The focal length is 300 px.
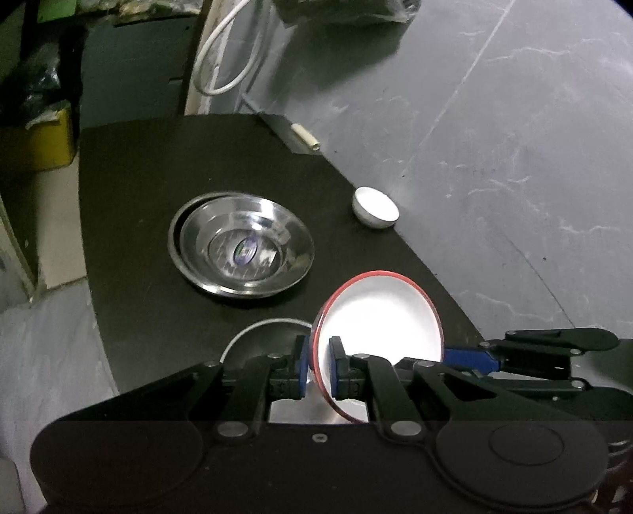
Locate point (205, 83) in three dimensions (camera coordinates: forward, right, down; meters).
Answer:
(0.704, -0.341, -0.564)

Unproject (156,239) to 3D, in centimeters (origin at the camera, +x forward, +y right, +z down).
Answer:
(32.3, -20.2, -4.0)

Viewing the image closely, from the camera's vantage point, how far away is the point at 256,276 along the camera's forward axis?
13.29 inches

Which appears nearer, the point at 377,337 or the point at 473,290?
the point at 377,337

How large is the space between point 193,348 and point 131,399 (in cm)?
21.5

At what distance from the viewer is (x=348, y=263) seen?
1.395 feet

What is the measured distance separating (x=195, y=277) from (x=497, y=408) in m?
0.278

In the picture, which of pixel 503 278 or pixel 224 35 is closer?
pixel 503 278

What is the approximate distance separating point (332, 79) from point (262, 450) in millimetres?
645

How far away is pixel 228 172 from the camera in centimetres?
45.4

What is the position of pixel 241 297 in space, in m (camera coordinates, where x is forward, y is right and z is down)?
(0.289, -0.078, 0.025)

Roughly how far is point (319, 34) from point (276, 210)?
46.4cm

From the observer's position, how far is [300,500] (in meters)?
0.038

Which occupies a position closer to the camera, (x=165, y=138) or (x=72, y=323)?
(x=165, y=138)

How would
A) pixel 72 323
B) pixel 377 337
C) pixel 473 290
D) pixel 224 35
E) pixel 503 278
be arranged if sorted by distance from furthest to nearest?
pixel 72 323 → pixel 224 35 → pixel 473 290 → pixel 503 278 → pixel 377 337

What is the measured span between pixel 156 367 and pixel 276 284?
154 mm

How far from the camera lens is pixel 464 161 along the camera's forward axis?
39.4 centimetres

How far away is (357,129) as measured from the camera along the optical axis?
526 mm

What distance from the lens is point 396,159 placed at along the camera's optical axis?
48.6 cm

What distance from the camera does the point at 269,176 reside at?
0.489 meters

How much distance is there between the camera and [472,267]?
1.432 feet

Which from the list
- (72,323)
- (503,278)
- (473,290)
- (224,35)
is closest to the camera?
(503,278)
